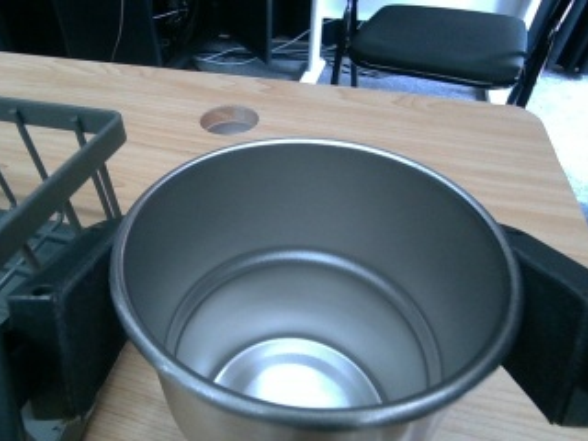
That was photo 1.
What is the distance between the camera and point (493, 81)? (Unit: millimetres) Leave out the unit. 855
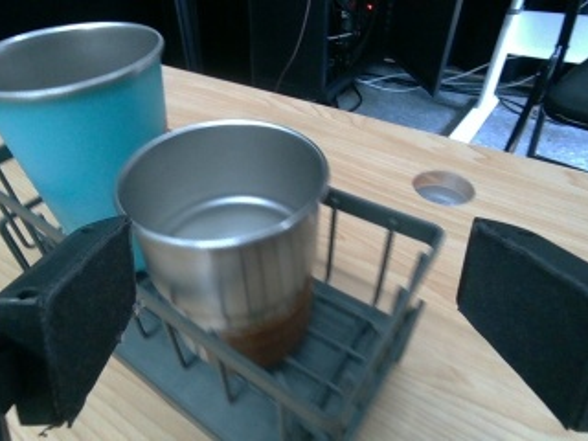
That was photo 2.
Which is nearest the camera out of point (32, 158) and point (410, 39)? point (32, 158)
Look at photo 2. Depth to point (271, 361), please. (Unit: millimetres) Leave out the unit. 178
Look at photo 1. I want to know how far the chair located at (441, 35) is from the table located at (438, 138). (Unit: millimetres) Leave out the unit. 762
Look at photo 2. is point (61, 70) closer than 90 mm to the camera nope
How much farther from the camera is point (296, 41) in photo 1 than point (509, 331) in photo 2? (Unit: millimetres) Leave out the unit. 1882
